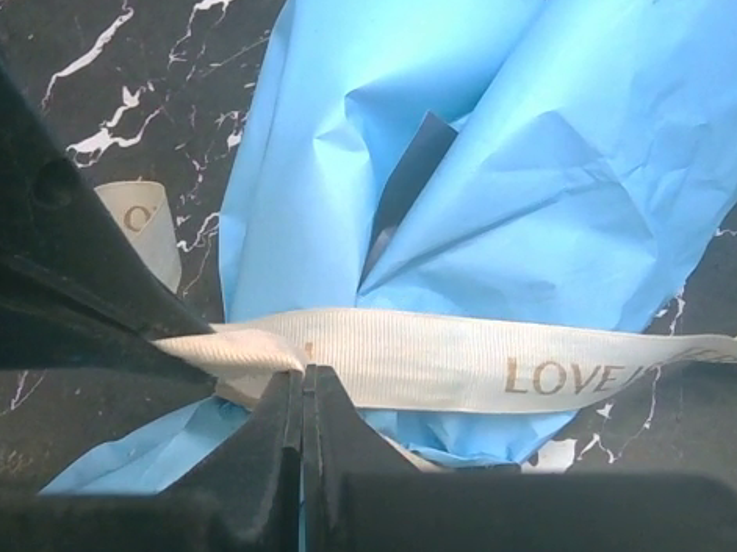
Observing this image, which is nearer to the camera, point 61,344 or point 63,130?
point 61,344

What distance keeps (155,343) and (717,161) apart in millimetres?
155

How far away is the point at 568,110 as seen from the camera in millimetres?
172

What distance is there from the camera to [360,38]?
186 mm

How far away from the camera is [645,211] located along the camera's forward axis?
0.184 metres

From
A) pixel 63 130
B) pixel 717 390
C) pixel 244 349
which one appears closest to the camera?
pixel 244 349

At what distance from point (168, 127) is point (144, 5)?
0.076 m

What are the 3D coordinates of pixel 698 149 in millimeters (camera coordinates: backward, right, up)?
(-187, 87, 33)

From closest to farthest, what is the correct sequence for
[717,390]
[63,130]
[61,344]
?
[61,344] < [717,390] < [63,130]

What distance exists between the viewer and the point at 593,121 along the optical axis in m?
0.173

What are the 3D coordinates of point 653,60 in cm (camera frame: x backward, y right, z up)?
(-17.3, 6.9, 5.3)

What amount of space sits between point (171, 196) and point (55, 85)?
91 millimetres

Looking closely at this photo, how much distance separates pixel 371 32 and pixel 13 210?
0.389 feet

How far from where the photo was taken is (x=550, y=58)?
0.571 ft

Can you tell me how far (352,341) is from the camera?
165 mm

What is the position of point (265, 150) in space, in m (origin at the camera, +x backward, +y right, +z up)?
(-0.202, -0.031, 0.037)

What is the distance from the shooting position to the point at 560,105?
0.565ft

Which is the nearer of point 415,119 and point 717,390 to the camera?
point 415,119

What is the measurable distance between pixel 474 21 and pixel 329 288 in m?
0.084

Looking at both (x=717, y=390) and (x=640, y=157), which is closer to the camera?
(x=640, y=157)

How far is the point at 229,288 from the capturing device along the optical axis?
213 millimetres

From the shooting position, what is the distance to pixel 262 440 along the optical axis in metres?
0.096

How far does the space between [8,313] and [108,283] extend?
21 mm
